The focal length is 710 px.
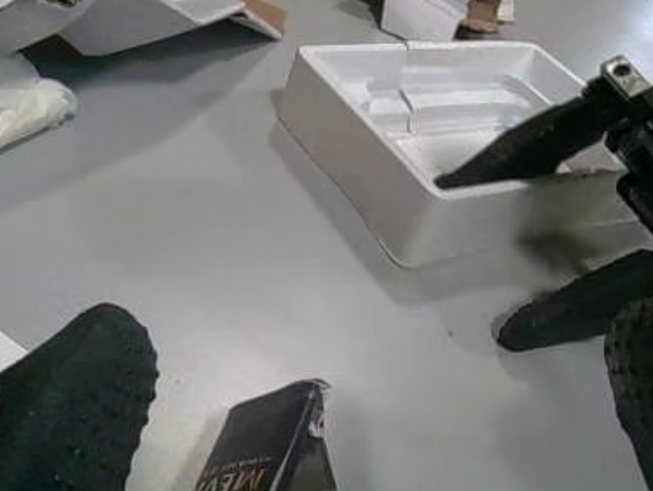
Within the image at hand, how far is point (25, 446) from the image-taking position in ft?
0.213

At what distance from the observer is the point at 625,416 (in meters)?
0.094

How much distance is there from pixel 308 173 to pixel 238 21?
0.337ft

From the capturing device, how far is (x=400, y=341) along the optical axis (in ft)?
0.706

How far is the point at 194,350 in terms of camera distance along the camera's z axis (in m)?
0.192

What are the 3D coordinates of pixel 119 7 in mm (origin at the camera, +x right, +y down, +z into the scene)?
(-72, -83, 254)

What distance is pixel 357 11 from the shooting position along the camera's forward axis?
384mm

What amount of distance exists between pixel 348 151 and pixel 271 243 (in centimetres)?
4.9

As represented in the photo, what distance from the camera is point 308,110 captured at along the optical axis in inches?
10.90

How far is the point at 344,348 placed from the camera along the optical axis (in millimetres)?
207

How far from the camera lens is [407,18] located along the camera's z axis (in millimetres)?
385

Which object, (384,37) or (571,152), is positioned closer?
(571,152)

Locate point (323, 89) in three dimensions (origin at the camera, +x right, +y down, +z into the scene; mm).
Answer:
(-1, -57, 268)

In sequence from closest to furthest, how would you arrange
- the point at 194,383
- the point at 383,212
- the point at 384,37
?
the point at 194,383 → the point at 383,212 → the point at 384,37

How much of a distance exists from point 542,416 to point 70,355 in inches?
6.39

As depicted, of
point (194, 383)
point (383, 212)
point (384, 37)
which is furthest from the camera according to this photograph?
point (384, 37)

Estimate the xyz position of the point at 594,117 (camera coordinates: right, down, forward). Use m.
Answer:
(0.096, -0.045, 0.258)

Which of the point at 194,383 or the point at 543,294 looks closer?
the point at 194,383

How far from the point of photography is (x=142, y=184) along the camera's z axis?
236 mm

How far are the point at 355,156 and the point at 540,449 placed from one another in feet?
0.381

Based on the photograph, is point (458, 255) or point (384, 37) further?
point (384, 37)

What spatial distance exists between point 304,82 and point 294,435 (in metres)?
0.165
